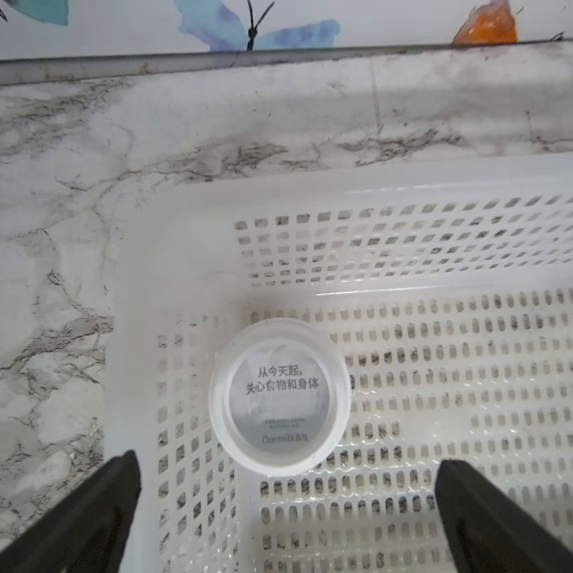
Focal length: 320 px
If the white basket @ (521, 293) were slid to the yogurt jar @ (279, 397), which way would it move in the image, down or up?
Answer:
down
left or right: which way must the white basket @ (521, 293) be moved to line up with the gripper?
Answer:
left
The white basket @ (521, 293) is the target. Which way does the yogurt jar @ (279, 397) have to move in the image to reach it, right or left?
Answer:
right
